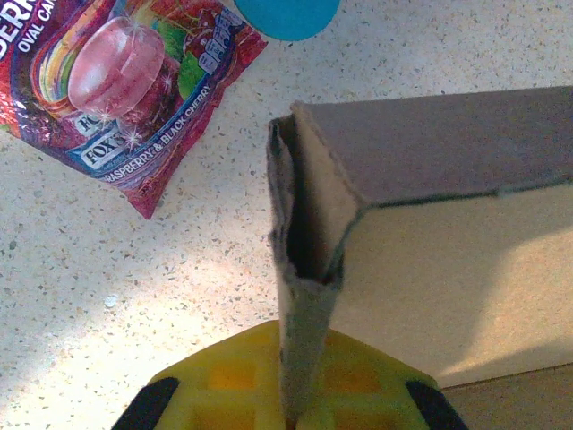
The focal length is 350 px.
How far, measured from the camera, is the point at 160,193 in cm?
21.2

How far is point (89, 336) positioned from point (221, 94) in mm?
176

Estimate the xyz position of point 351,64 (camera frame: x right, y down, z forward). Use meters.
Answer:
(0.045, -0.103, 0.238)

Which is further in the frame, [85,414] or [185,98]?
[85,414]

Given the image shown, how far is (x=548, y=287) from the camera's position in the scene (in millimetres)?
123

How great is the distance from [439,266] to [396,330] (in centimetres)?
3.3

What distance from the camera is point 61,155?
17.9 centimetres

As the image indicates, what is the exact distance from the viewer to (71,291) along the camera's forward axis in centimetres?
21.6

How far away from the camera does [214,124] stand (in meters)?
0.221

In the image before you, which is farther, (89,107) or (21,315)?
(21,315)

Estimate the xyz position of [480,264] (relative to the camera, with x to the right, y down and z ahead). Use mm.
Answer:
(61, 16, 109)

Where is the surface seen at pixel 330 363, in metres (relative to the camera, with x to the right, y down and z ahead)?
(0.009, 0.030, 0.070)

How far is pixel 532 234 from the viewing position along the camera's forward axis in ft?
0.338

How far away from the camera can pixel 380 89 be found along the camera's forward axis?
0.248 m

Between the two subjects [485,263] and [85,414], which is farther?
[85,414]

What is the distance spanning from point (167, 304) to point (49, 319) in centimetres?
7.1

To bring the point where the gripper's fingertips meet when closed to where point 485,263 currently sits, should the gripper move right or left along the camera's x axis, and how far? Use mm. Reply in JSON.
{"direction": "right", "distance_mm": 62}

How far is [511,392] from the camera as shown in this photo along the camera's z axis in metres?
0.163

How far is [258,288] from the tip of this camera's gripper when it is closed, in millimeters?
161

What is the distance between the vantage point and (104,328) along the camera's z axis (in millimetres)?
226

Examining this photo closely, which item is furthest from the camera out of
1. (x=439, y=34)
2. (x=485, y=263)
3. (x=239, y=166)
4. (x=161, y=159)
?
(x=439, y=34)

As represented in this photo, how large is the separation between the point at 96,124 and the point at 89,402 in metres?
0.186

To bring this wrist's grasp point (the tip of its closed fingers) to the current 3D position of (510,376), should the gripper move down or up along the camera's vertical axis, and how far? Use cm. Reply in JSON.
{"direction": "down", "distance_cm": 4.5}

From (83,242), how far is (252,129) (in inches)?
4.98

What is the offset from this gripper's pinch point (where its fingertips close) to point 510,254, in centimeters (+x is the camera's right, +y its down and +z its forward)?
(6.9, -2.2, 1.5)

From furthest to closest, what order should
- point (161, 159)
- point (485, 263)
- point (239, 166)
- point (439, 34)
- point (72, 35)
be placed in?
point (439, 34), point (239, 166), point (161, 159), point (72, 35), point (485, 263)

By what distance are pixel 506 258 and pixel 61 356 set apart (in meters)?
0.253
